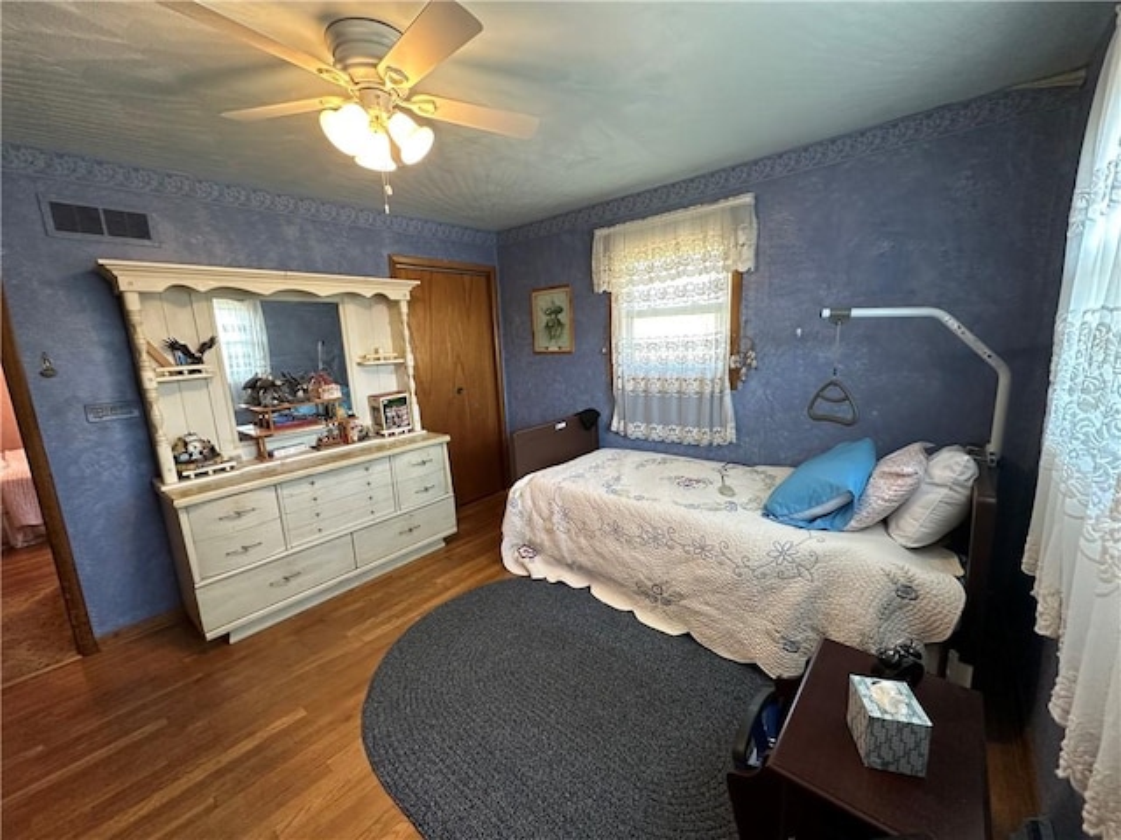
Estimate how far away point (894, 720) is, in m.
0.922
